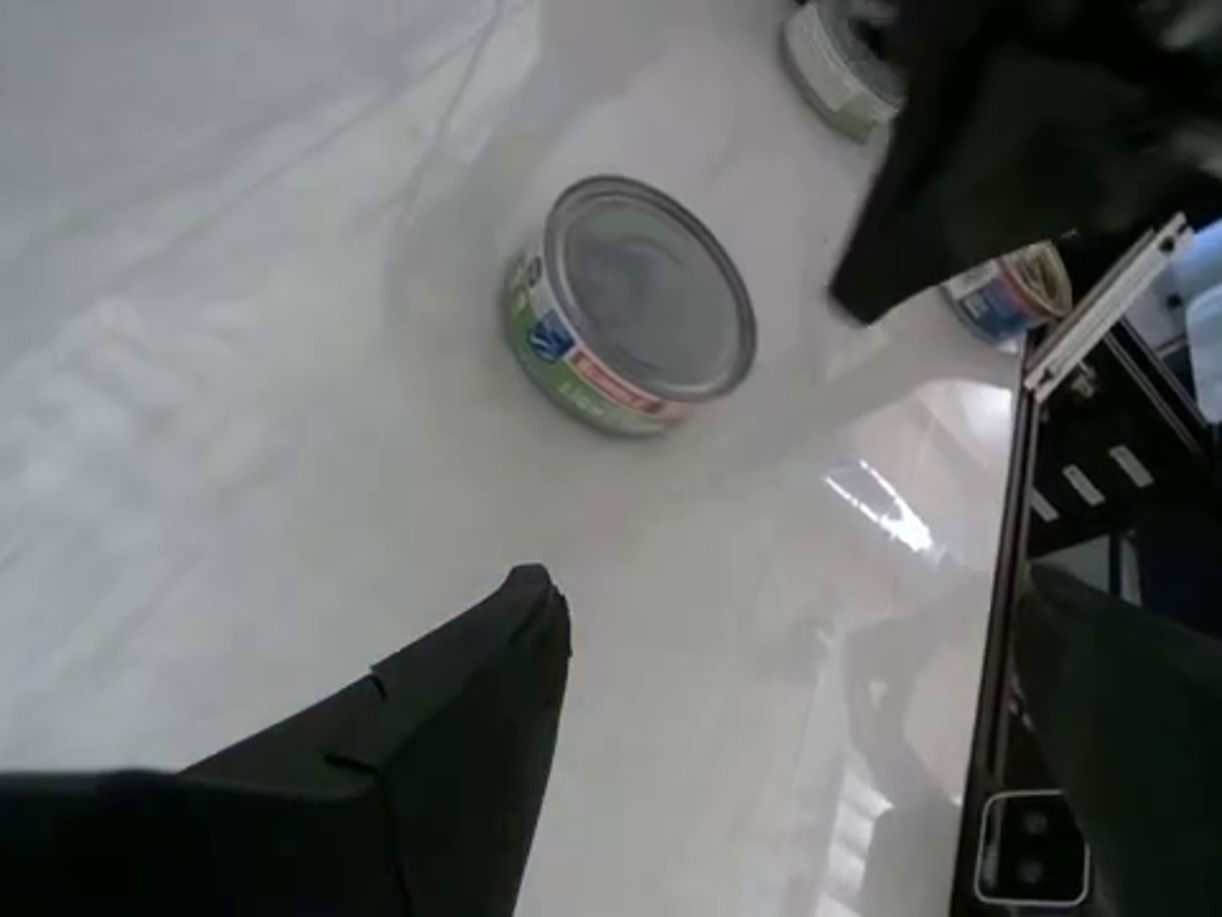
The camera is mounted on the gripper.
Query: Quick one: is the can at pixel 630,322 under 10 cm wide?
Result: Yep
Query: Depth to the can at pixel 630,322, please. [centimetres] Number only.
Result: 26.4
